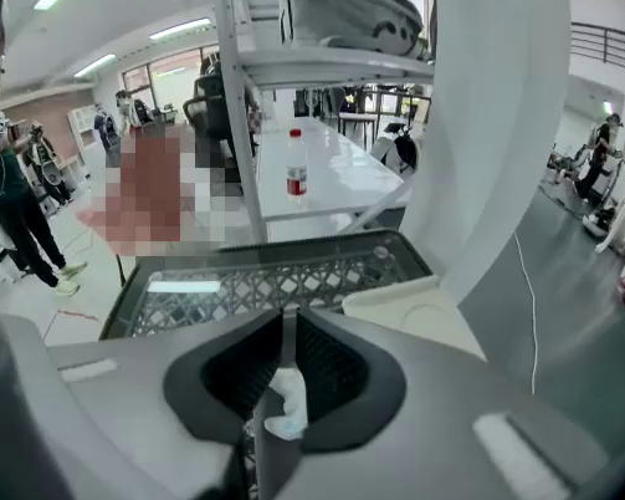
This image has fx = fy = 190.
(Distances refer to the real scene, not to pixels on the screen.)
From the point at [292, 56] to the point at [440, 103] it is 13.5in.
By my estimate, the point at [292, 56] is 11.8in from the camera.
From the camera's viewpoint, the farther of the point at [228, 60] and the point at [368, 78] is the point at [368, 78].
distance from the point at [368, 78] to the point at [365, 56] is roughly 11.5in
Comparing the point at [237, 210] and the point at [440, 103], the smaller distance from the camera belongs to the point at [440, 103].
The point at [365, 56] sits 12.6in from the camera.
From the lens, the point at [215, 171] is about 68.2in away.
